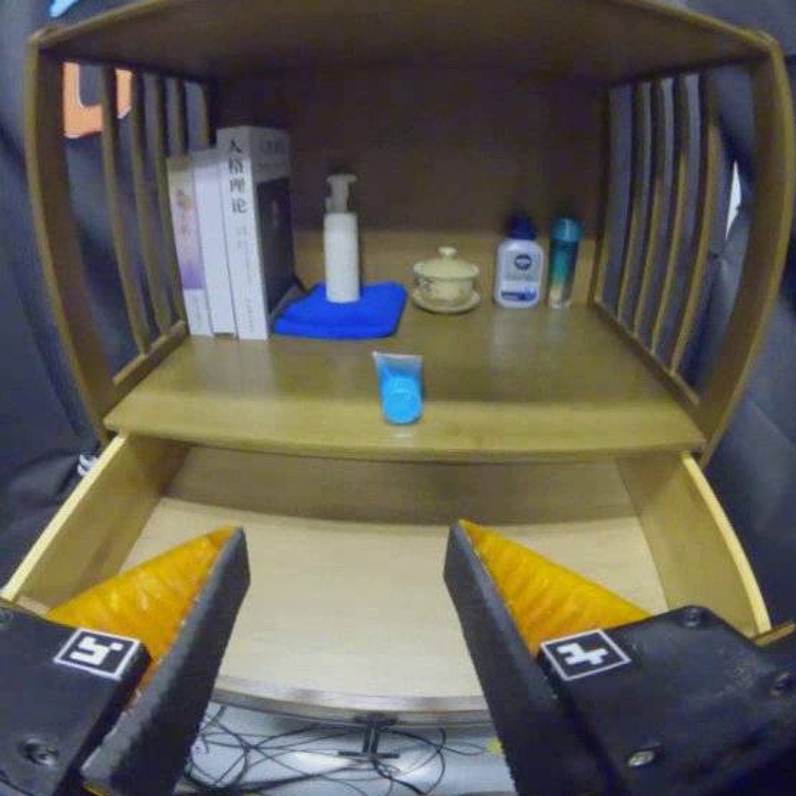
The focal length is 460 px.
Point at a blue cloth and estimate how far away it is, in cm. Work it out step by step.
Pixel: (360, 320)
Edge pixels: (282, 313), (403, 310)
Apparent size = sqrt((403 - 282)^2 + (313 - 310)^2) = 121 px
Physical size: about 13.8 cm
Depth = focal length * physical size / apparent size = 460 * 13.8 / 121 = 52.5 cm
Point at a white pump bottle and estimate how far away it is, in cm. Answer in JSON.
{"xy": [340, 220], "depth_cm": 54.2}
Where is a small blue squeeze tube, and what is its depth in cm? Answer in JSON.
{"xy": [398, 367], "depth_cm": 37.8}
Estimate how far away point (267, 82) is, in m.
0.496
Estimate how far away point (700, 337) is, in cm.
82.0
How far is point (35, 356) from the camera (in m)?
1.012
